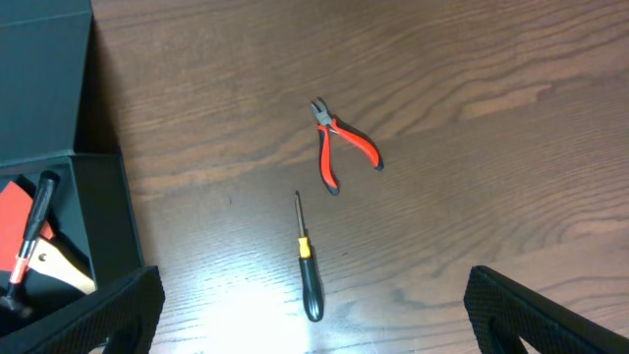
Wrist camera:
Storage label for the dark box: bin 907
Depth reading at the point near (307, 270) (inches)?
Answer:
14.5
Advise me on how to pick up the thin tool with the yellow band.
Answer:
Close the gripper across its thick black handle rather than its thin metal shaft, and keep the tip pointed away from anything it could scratch.
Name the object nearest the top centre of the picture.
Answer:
It is a small pair of cutting pliers with red and black handles.
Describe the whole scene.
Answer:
Two hand tools lie apart from each other on a brown wood-grain surface. At the left edge is an open dark box with several items inside, and dark gripper fingers show at the lower corners.
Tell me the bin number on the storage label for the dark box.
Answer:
The storage label gives bin 907 for the dark box.
